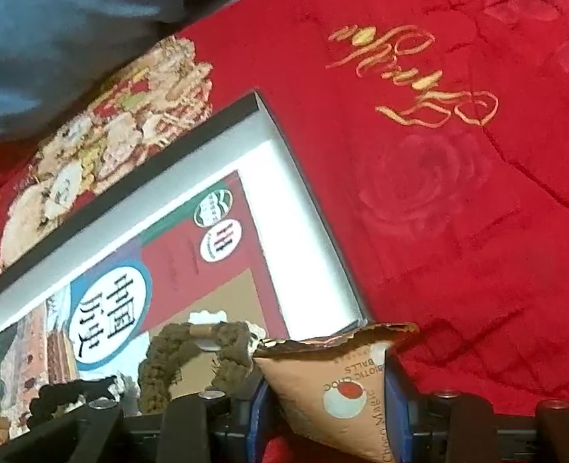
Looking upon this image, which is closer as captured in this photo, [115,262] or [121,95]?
[115,262]

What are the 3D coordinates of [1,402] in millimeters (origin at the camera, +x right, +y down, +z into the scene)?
(-217, 125, 317)

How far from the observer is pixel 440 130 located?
27.1cm

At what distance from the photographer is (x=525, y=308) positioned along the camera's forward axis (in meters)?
0.179

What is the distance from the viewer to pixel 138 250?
0.339 meters

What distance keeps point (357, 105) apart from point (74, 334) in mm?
249

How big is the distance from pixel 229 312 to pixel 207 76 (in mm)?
305

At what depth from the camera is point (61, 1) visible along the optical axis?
0.515m

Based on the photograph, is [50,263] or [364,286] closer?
[364,286]

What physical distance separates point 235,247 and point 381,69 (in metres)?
0.165

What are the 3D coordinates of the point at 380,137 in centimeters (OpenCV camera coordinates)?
(5.7, -5.7, 29.2)

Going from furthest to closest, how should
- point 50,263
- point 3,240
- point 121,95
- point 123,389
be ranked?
point 121,95, point 3,240, point 50,263, point 123,389

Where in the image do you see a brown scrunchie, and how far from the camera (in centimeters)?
(186, 352), 24.6 centimeters

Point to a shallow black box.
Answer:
(313, 205)

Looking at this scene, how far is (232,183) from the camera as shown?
0.332m

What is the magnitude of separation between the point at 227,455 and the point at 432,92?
262 mm

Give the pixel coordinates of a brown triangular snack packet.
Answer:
(339,392)

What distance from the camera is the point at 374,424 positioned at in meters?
0.114

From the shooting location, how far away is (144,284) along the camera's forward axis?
0.313 metres

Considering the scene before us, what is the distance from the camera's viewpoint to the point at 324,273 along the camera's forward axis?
0.246 m
